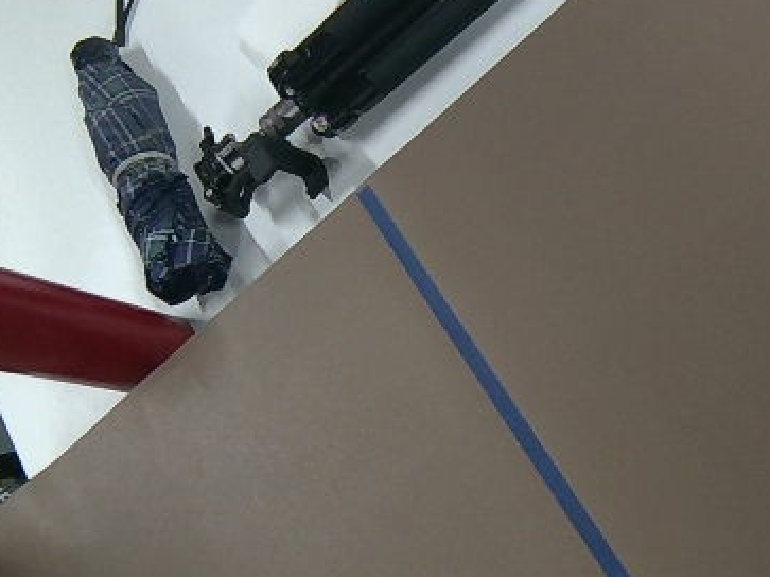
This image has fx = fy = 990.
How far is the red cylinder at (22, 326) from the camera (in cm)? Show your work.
True span ≈ 6.0 cm
Edges: (10, 371), (36, 279)
Span in pixels = √((36 - 10)² + (371 - 279)²) = 96 px
Distance from the camera = focal length · true span / span in pixels = 990 · 6.0 / 96 = 61.9 cm
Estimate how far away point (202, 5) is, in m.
0.813
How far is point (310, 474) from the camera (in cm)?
58.4
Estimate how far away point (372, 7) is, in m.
0.679
